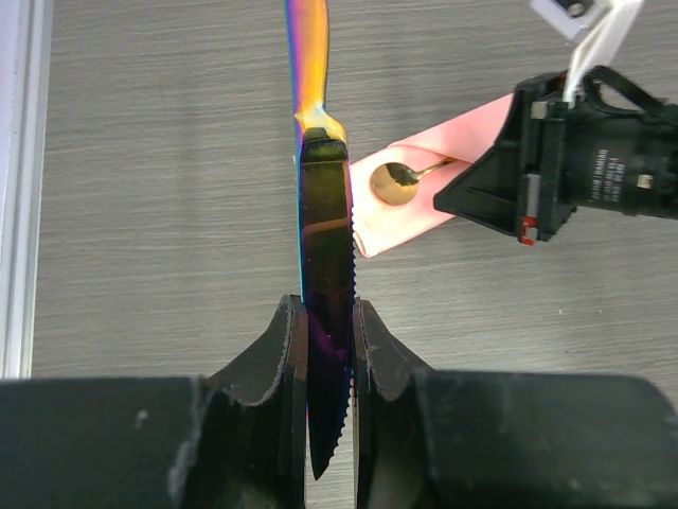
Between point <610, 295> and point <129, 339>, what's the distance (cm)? about 42.7 cm
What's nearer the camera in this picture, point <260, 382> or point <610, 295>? point <260, 382>
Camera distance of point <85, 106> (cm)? about 40.5 cm
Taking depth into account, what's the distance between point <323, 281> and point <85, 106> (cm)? about 39.7 cm
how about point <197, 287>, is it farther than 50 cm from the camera no
